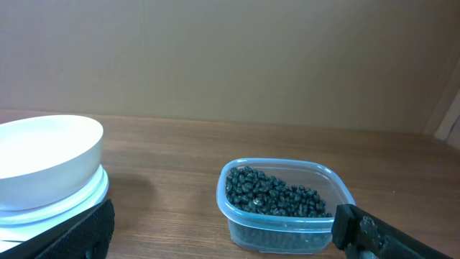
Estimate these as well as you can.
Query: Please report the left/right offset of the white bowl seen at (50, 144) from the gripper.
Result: My estimate is 28.4 cm to the left.
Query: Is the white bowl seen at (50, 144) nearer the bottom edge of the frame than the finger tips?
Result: No.
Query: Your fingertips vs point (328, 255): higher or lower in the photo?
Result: The fingertips are higher in the photo.
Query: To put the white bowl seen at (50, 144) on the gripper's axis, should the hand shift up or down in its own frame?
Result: It's down.
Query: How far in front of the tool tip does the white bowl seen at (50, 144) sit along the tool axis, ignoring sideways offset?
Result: The white bowl seen at (50, 144): 25.0 cm.
